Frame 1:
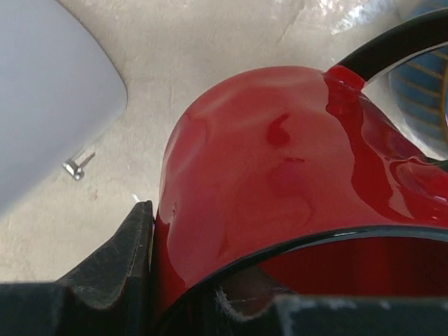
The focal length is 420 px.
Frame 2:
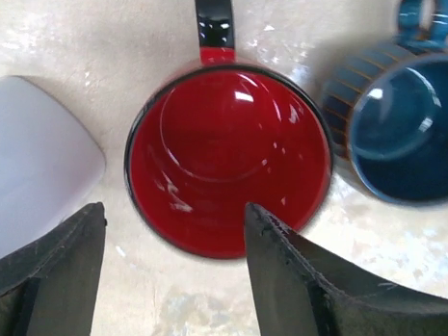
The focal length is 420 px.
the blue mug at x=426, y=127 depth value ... 25.8 centimeters
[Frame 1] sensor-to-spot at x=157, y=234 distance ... 10.6 centimeters
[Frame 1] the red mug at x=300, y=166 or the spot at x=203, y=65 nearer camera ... the red mug at x=300, y=166
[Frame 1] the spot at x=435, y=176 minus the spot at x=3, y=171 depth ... -4.2 centimeters
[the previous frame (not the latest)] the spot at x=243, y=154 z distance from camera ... 9.8 centimeters
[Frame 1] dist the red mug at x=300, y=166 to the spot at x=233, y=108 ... 3.5 centimeters
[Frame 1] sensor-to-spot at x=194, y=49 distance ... 21.0 centimeters
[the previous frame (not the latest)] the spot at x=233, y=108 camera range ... 11.7 centimeters
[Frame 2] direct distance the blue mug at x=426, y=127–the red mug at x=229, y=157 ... 11.6 centimeters
